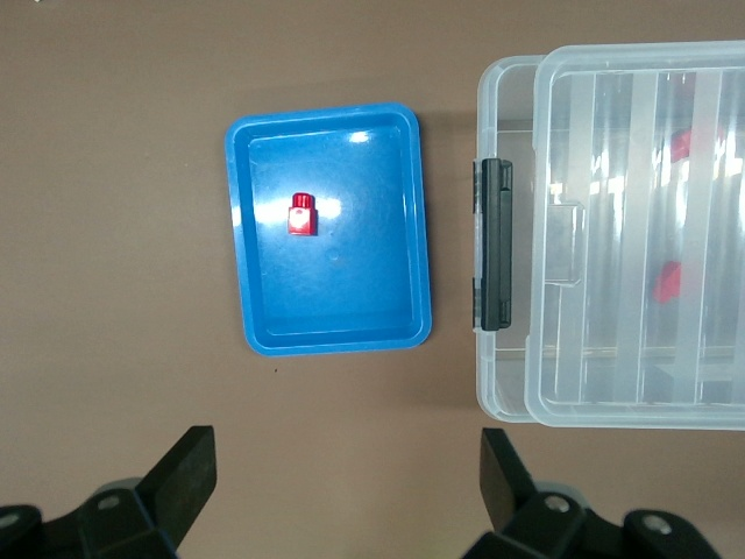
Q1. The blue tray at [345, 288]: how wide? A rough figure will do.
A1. around 26 cm

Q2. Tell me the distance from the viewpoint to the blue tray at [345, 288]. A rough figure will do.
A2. around 65 cm

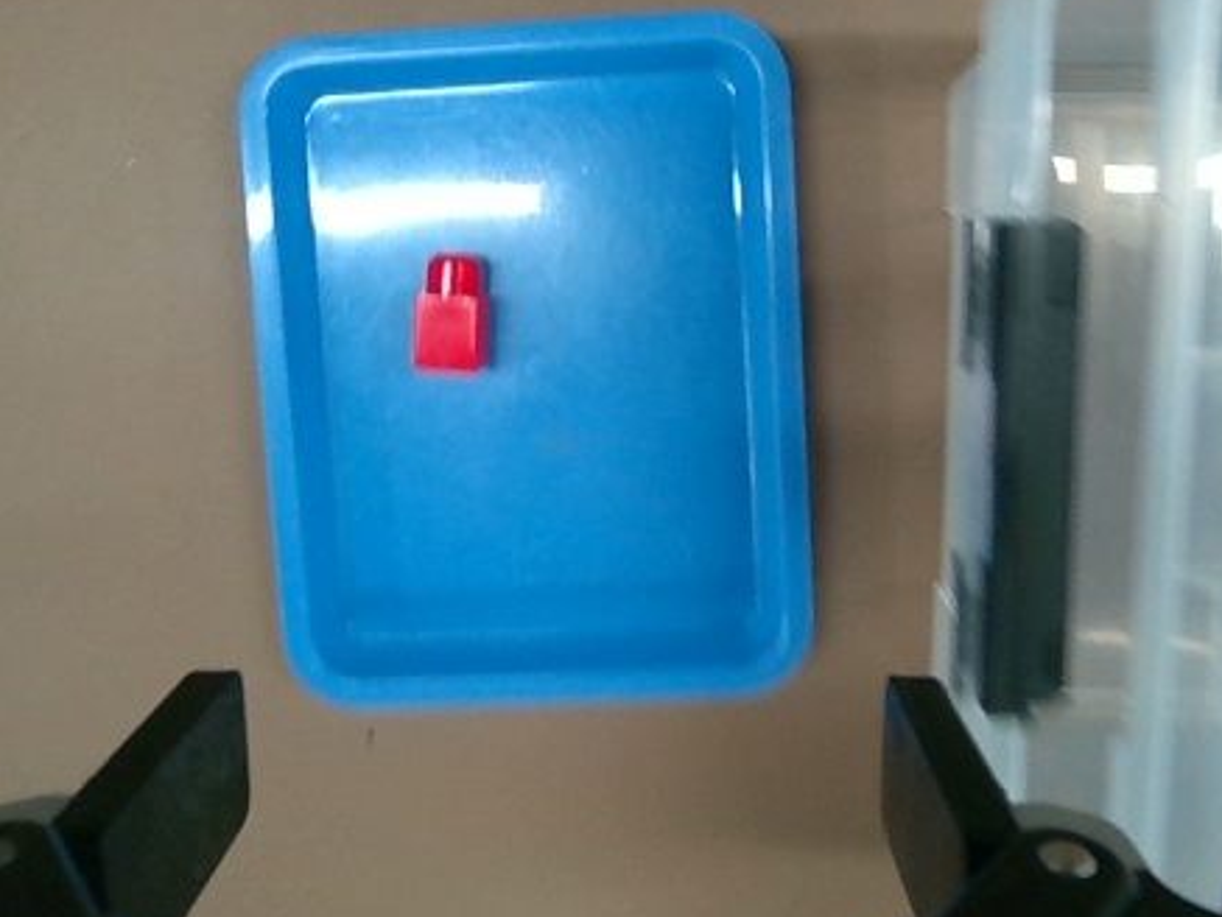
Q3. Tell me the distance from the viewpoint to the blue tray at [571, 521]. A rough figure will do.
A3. around 56 cm

